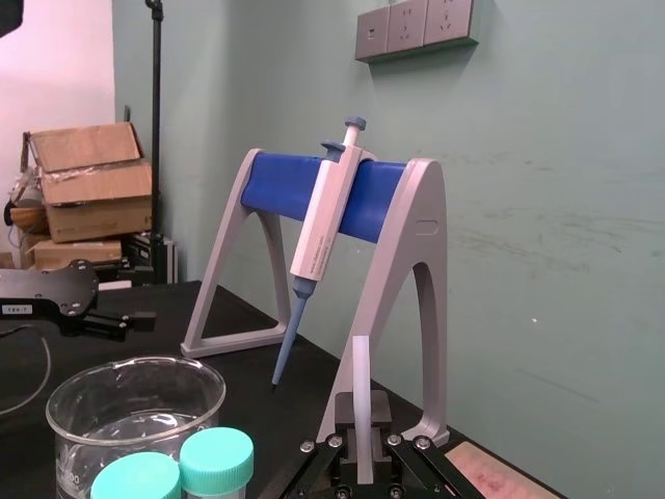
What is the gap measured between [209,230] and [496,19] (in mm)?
1140

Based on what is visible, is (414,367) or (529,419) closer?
(529,419)

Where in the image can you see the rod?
[362,401]

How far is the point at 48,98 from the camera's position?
210.9 cm

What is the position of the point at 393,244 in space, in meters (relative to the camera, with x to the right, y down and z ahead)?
(0.042, -0.008, 0.306)

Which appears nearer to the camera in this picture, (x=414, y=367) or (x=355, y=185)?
(x=355, y=185)

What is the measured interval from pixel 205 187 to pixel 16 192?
0.870 meters

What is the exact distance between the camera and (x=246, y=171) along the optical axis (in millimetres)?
512

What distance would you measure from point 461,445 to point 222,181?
4.023ft

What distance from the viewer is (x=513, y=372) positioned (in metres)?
0.664

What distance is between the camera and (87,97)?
2.211 meters

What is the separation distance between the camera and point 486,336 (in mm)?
697

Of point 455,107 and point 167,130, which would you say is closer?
point 455,107

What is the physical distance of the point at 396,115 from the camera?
812 mm

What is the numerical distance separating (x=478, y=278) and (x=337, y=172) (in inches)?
17.52

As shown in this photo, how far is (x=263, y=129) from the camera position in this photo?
117.4 cm

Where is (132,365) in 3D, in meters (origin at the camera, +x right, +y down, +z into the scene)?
(-0.138, 0.074, 0.274)

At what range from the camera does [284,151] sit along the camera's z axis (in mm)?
1104
